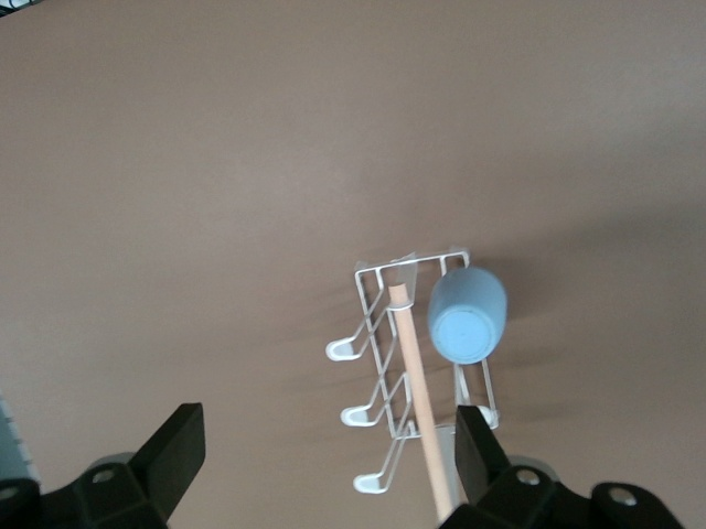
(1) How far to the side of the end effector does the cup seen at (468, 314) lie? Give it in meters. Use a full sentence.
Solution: Compared with the fingertips, the cup seen at (468, 314) sits off to the side by 0.10 meters right.
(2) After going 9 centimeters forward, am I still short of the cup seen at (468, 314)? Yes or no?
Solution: Yes
